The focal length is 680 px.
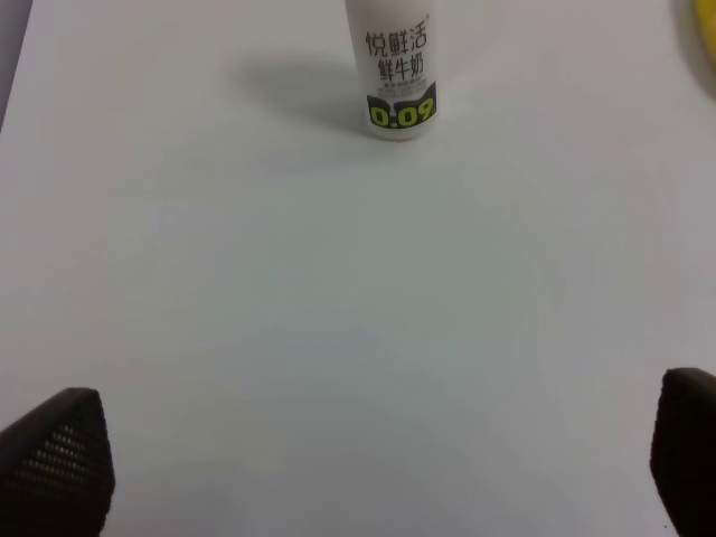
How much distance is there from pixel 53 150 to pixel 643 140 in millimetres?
398

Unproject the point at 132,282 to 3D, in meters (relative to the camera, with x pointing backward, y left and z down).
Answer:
(-0.429, 0.143, 0.008)

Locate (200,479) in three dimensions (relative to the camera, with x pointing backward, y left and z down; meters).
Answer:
(-0.367, 0.086, 0.112)

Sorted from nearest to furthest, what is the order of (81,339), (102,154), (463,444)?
1. (463,444)
2. (81,339)
3. (102,154)

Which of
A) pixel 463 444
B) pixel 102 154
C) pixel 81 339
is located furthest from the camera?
pixel 102 154

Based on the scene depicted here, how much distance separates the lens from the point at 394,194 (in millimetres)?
437

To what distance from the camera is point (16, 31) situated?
22.21 inches

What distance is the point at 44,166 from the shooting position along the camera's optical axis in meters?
0.480

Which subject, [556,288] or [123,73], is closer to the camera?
[556,288]

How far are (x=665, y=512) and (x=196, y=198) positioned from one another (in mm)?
327

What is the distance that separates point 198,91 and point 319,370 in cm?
23.5

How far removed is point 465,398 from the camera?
1.216 feet

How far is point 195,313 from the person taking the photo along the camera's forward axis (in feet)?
1.358

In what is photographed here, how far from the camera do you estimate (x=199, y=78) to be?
0.501 meters

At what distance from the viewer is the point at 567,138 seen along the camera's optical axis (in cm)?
44.0

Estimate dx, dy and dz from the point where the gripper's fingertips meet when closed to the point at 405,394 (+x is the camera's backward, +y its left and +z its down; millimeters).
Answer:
(-256, -21, 41)

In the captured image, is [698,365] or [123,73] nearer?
[698,365]

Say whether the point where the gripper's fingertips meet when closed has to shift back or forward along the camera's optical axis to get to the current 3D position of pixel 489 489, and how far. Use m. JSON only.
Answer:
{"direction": "forward", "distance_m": 0.227}

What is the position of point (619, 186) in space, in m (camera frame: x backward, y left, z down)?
(-0.420, -0.157, -0.051)

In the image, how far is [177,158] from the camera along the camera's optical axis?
470mm

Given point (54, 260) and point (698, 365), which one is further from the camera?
point (54, 260)

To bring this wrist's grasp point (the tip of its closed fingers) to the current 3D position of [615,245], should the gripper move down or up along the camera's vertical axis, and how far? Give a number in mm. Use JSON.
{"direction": "up", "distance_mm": 42}

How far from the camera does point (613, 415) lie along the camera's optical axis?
357 mm

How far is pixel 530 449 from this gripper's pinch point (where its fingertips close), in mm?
257

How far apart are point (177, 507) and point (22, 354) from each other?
14.0 centimetres

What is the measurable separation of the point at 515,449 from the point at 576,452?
0.030 m

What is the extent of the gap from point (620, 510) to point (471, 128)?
0.248 meters
